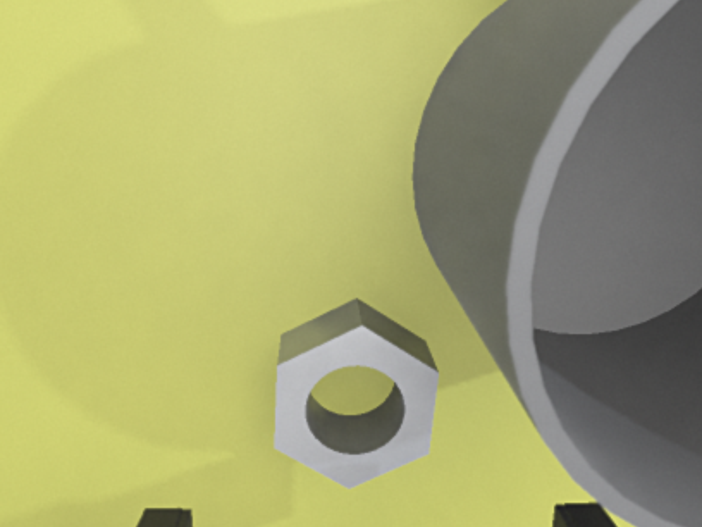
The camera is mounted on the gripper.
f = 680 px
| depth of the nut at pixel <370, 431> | 17.6 cm. |
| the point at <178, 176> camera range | 16.6 cm. |
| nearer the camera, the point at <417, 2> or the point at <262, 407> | The point at <417, 2>. |
